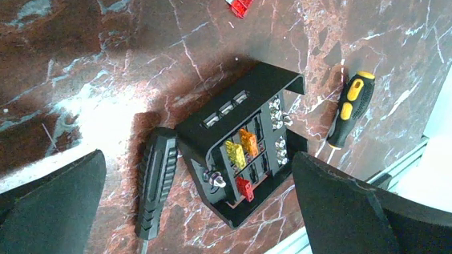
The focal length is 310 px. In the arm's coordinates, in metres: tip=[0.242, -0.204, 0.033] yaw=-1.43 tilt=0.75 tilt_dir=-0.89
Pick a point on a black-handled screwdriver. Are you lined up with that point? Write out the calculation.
Black-handled screwdriver: at (160, 155)
Spot straight below the gripper: (154, 129)
Gap right in the picture ≈ -0.001 m
Gap up in the picture ≈ -0.013 m
Picture right, in the arm's axes = (cos(yaw), sin(yaw)) = (cos(-1.43), sin(-1.43)) = (0.140, -0.990)
Picture up, in the arm's axes = (-sin(yaw), cos(yaw)) = (0.990, 0.140)
Move = gap right × picture right + gap up × picture up = -0.001 × (0.140, -0.990) + (-0.013) × (0.990, 0.140) = (-0.013, -0.001) m
Target = tip + move = (0.242, -0.204) + (-0.013, -0.001) = (0.229, -0.205) m
Distance to move = √((-0.013)² + (-0.001)²) = 0.013 m
Lined up (within 0.02 m)? 0.013 < 0.02, so yes
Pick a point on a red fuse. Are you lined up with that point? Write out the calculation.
Red fuse: at (244, 184)
Spot straight below the gripper: (154, 129)
Gap right in the picture ≈ 0.051 m
Gap up in the picture ≈ -0.053 m
Picture right, in the arm's axes = (cos(yaw), sin(yaw)) = (cos(-1.43), sin(-1.43)) = (0.140, -0.990)
Picture up, in the arm's axes = (-sin(yaw), cos(yaw)) = (0.990, 0.140)
Move = gap right × picture right + gap up × picture up = 0.051 × (0.140, -0.990) + (-0.053) × (0.990, 0.140) = (-0.045, -0.058) m
Target = tip + move = (0.242, -0.204) + (-0.045, -0.058) = (0.197, -0.262) m
Distance to move = √((-0.045)² + (-0.058)²) = 0.073 m
Lined up (within 0.02 m)? 0.073 ≥ 0.02, so no
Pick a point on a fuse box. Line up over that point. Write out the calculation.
Fuse box: at (239, 146)
Spot straight below the gripper: (154, 129)
Gap right in the picture ≈ 0.043 m
Gap up in the picture ≈ -0.017 m
Picture right, in the arm's axes = (cos(yaw), sin(yaw)) = (cos(-1.43), sin(-1.43)) = (0.140, -0.990)
Picture up, in the arm's axes = (-sin(yaw), cos(yaw)) = (0.990, 0.140)
Move = gap right × picture right + gap up × picture up = 0.043 × (0.140, -0.990) + (-0.017) × (0.990, 0.140) = (-0.011, -0.045) m
Target = tip + move = (0.242, -0.204) + (-0.011, -0.045) = (0.231, -0.249) m
Distance to move = √((-0.011)² + (-0.045)²) = 0.046 m
Lined up already (within 0.02 m)? 0.046 ≥ 0.02, so no
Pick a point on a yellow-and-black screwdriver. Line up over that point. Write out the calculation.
Yellow-and-black screwdriver: at (356, 95)
Spot straight below the gripper: (154, 129)
Gap right in the picture ≈ 0.222 m
Gap up in the picture ≈ -0.044 m (measured in the arm's xy plane; from this camera angle, the point appears above the landing spot)
Picture right, in the arm's axes = (cos(yaw), sin(yaw)) = (cos(-1.43), sin(-1.43)) = (0.140, -0.990)
Picture up, in the arm's axes = (-sin(yaw), cos(yaw)) = (0.990, 0.140)
Move = gap right × picture right + gap up × picture up = 0.222 × (0.140, -0.990) + (-0.044) × (0.990, 0.140) = (-0.012, -0.226) m
Target = tip + move = (0.242, -0.204) + (-0.012, -0.226) = (0.230, -0.430) m
Distance to move = √((-0.012)² + (-0.226)²) = 0.226 m
Lined up already (within 0.02 m)? 0.226 ≥ 0.02, so no
